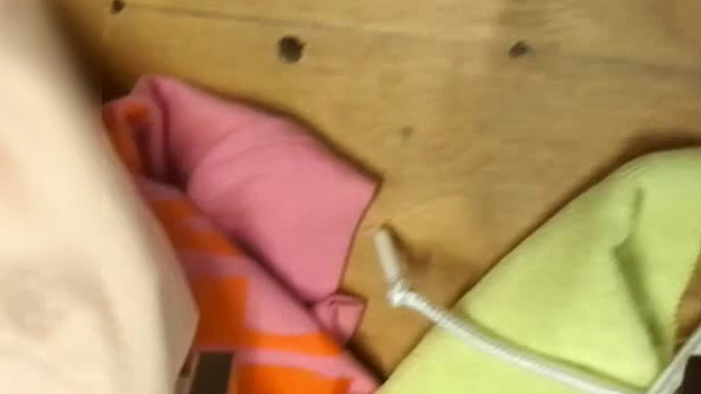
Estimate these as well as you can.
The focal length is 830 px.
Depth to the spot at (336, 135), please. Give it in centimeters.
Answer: Estimated at 30.0 cm.
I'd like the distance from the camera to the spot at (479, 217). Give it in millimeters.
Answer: It's roughly 293 mm from the lens.
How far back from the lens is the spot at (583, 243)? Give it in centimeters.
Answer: About 25.4 cm from the camera.
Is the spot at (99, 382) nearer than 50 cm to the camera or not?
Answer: yes
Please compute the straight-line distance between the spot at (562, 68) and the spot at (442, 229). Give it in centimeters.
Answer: Around 7.1 cm, point to point.
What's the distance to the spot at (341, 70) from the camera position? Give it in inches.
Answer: Its depth is about 11.4 in.
